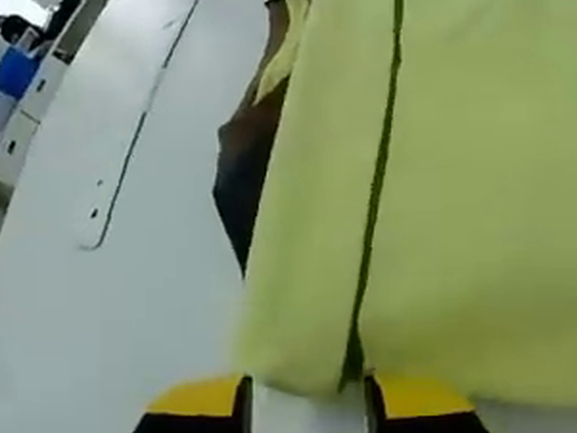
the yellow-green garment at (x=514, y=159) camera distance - 116 mm
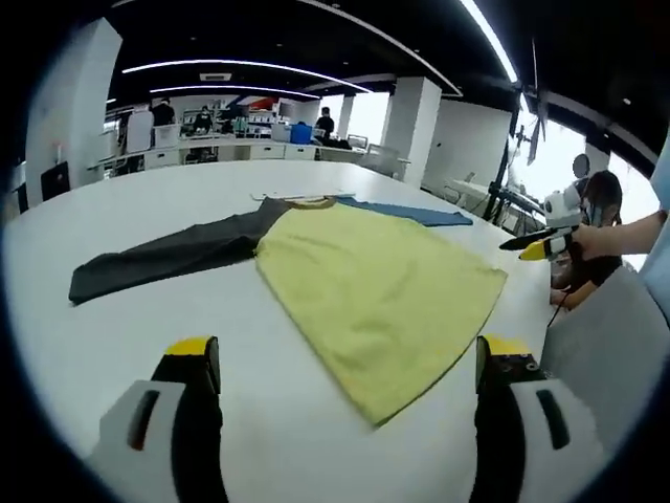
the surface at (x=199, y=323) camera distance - 163 mm
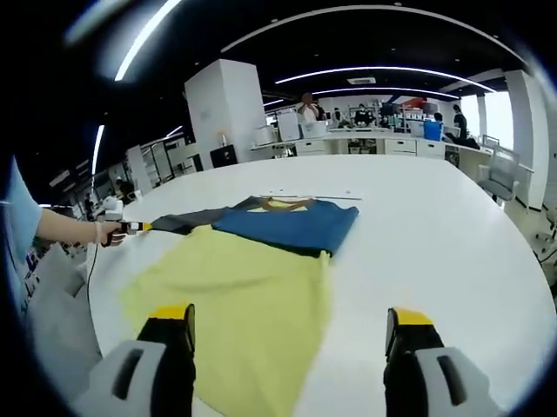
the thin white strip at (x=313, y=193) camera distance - 483 mm
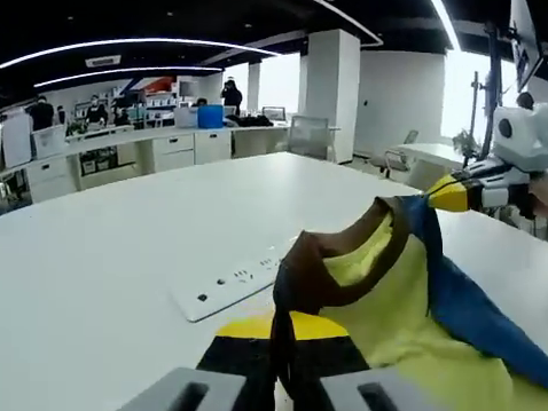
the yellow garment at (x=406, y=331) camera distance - 182 mm
